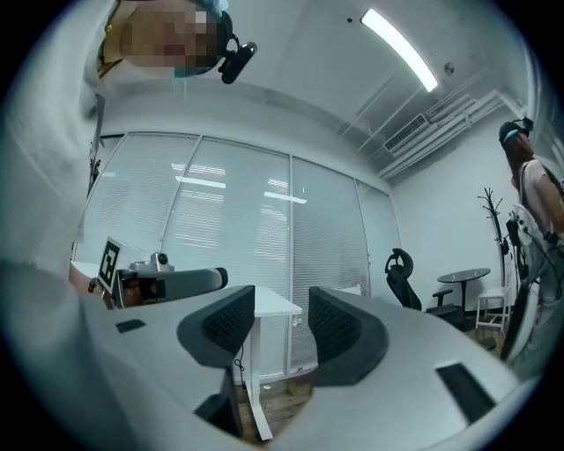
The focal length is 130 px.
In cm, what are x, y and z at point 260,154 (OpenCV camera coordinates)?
(-27.8, -74.4, 149.4)

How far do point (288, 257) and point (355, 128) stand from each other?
8.821ft

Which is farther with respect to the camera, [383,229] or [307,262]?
[383,229]

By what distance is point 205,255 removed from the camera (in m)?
0.958

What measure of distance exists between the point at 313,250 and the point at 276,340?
90.5cm

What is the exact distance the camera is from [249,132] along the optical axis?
60.60 inches

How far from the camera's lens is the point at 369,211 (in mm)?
1893

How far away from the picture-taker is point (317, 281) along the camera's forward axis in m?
1.206

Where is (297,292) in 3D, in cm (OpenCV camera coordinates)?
(12.5, 68.2, 110.6)

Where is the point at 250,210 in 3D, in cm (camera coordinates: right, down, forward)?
(-30.8, -5.5, 122.1)

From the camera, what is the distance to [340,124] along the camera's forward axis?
86.32 inches

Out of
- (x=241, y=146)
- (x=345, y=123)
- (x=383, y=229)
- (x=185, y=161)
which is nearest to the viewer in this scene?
(x=185, y=161)

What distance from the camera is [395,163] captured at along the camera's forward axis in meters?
2.105

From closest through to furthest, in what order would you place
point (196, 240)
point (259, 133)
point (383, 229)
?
point (196, 240), point (259, 133), point (383, 229)

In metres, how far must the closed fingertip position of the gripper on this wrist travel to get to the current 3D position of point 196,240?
1.119

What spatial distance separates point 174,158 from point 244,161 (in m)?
0.772

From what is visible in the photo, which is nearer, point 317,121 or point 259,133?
point 259,133

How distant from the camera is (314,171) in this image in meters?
1.709

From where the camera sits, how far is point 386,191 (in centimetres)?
237.5

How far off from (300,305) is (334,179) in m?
1.643

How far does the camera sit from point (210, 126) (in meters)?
1.356

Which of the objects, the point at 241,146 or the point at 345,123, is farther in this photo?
the point at 345,123

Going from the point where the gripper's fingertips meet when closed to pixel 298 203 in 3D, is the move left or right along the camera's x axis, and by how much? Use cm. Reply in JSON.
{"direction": "right", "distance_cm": 16.6}

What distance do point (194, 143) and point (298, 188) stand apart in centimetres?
132.2

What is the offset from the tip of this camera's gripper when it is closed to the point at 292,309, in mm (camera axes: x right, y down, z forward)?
(42, 333, 379)

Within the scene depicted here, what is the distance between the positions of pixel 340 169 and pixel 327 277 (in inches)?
62.43

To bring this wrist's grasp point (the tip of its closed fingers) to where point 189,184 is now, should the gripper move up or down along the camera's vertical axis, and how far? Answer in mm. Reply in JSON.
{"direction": "up", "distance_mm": 356}
